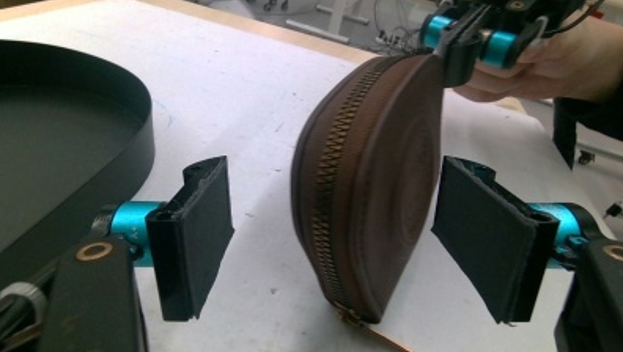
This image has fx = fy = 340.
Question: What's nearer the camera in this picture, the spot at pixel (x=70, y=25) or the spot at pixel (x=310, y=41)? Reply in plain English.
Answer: It looks like the spot at pixel (x=70, y=25) is nearer.

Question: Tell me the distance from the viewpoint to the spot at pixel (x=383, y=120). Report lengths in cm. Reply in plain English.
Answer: Maybe 10.2 centimetres.

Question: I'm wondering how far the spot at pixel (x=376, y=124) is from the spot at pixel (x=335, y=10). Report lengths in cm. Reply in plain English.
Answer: About 260.7 centimetres.

